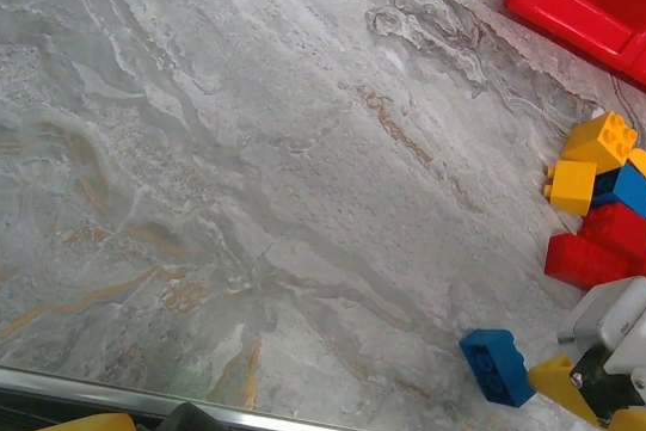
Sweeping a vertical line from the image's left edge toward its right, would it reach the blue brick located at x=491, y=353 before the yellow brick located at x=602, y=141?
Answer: yes
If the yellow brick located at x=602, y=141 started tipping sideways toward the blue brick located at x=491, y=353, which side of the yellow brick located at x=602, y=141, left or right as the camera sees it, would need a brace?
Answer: left
